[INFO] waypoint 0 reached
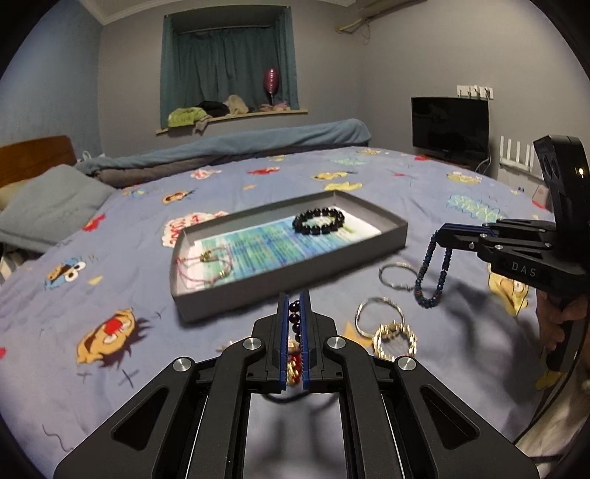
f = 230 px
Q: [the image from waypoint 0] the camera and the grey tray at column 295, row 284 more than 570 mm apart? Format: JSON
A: {"answer": false}
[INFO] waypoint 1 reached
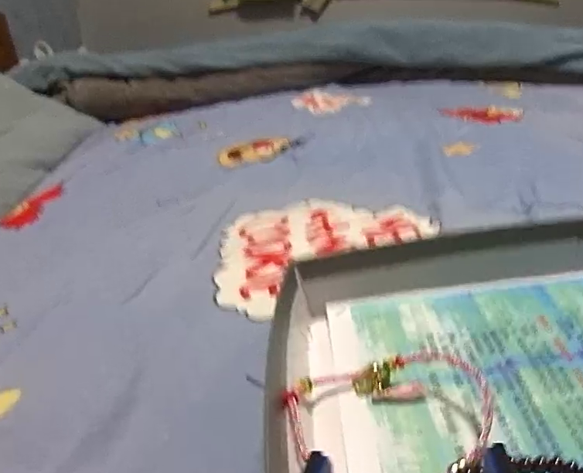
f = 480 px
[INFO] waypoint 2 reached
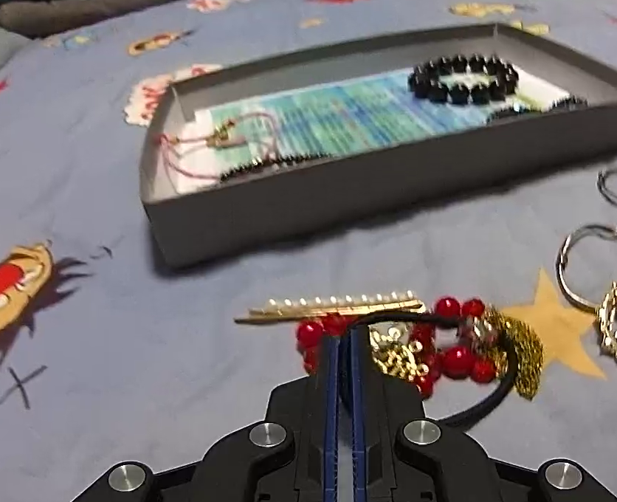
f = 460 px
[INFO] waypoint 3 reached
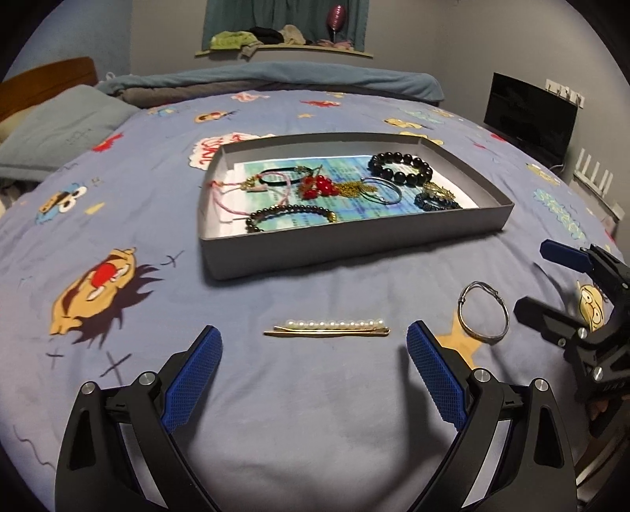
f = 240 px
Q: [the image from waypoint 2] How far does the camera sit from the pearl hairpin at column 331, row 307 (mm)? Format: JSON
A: {"answer_mm": 163}
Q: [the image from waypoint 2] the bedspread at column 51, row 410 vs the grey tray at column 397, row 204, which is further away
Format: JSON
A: {"answer": "grey tray"}
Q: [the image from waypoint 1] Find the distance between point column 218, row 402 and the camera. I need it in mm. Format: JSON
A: {"answer_mm": 199}
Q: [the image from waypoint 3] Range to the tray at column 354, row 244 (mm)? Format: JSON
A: {"answer_mm": 160}
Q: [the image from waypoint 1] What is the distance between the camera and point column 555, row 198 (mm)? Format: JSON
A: {"answer_mm": 344}
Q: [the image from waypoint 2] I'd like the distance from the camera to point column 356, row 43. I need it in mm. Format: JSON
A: {"answer_mm": 338}
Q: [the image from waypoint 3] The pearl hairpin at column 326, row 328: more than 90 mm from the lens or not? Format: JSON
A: {"answer": true}
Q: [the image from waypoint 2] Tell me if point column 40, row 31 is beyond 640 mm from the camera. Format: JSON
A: {"answer": true}
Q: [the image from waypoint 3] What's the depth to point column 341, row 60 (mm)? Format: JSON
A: {"answer_mm": 1665}
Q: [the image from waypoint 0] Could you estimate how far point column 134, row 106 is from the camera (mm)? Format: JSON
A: {"answer_mm": 1514}
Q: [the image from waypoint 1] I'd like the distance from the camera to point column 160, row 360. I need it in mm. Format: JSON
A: {"answer_mm": 233}
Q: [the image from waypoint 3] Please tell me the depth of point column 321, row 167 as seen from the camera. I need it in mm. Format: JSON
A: {"answer_mm": 277}
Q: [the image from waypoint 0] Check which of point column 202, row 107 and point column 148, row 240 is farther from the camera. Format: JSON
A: {"answer": "point column 202, row 107"}
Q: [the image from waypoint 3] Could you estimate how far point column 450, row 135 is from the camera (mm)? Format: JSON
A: {"answer_mm": 509}
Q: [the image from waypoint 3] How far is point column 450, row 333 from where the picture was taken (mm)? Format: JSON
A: {"answer_mm": 127}
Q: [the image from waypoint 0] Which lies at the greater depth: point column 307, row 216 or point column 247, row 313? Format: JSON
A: {"answer": "point column 307, row 216"}
